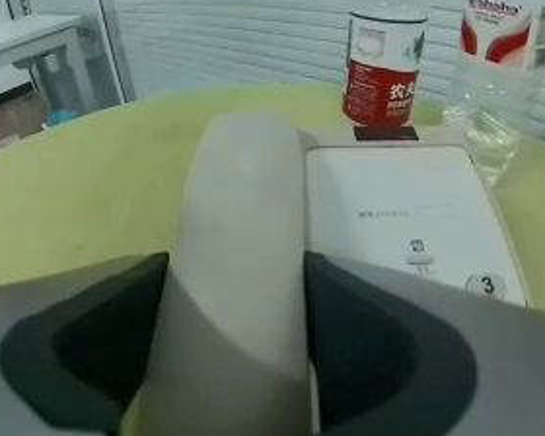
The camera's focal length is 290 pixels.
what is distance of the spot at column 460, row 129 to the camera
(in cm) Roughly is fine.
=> 18 cm.
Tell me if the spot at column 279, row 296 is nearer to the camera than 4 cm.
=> No.
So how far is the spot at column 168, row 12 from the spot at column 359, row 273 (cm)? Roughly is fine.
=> 71 cm.
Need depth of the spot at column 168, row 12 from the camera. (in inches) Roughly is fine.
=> 21 in.
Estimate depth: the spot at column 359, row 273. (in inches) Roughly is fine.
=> 4 in.
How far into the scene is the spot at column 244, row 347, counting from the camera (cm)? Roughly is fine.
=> 10 cm.
